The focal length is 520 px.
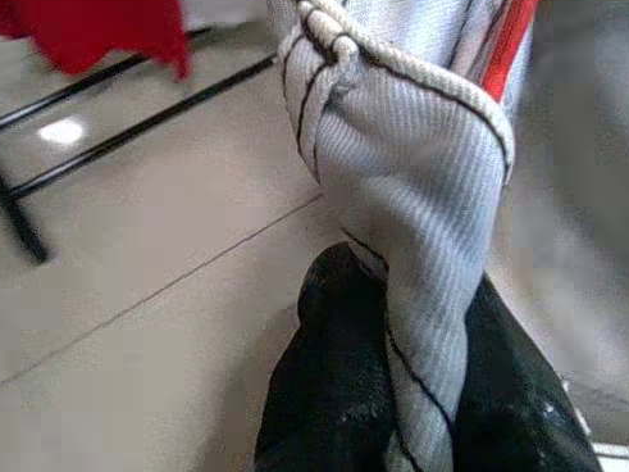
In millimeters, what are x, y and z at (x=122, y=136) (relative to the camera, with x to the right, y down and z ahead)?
(-326, -169, 903)

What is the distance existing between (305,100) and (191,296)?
770 millimetres

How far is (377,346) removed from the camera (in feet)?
0.205

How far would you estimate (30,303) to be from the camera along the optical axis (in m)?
0.819

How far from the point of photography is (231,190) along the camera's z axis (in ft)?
2.858

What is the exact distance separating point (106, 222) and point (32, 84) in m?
0.307

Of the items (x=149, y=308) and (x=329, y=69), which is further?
(x=149, y=308)

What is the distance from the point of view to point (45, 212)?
0.863 meters

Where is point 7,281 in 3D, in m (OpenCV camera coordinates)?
(-0.472, 0.070, 0.831)

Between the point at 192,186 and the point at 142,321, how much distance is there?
22.9cm

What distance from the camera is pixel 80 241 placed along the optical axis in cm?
84.6

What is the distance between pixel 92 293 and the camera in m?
0.819

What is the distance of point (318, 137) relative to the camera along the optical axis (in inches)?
2.63

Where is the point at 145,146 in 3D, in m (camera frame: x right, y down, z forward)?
(-0.287, -0.151, 0.900)

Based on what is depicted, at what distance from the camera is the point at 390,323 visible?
2.38 inches

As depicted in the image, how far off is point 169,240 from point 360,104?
0.814 metres

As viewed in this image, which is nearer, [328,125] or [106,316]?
[328,125]

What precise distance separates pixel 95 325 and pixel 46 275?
11.7 cm

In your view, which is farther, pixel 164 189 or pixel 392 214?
pixel 164 189

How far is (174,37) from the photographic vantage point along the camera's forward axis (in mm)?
776

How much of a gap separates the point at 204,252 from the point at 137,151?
21.8 centimetres
